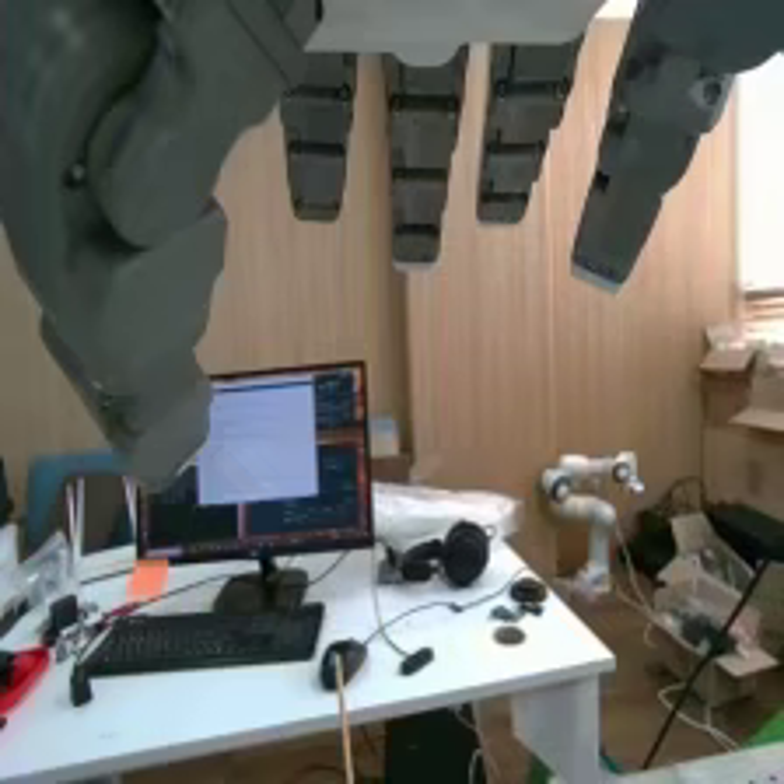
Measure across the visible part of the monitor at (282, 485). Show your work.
Actual span ≈ 46.4 cm
Edge pixels: (166, 491), (369, 481)
Span in pixels = √((369 − 166)² + (491 − 481)²) = 203 px
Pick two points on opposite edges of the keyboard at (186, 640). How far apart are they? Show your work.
Actual span ≈ 44.2 cm
Edge pixels: (94, 648), (318, 631)
Span in pixels = √((318 − 94)² + (648 − 631)²) = 225 px
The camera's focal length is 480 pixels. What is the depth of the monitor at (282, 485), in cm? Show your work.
Depth = focal length × actual span ÷ span in pixels = 480 × 46.4 ÷ 203 = 109.7 cm
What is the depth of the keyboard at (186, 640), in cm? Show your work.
Depth = focal length × actual span ÷ span in pixels = 480 × 44.2 ÷ 225 = 94.3 cm
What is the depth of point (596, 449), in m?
2.886
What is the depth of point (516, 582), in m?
1.051
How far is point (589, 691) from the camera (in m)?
0.827
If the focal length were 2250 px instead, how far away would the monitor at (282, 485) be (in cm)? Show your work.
Depth = focal length × actual span ÷ span in pixels = 2250 × 46.4 ÷ 203 = 514.3 cm
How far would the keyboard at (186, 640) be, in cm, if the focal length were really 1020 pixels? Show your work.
Depth = focal length × actual span ÷ span in pixels = 1020 × 44.2 ÷ 225 = 200.4 cm
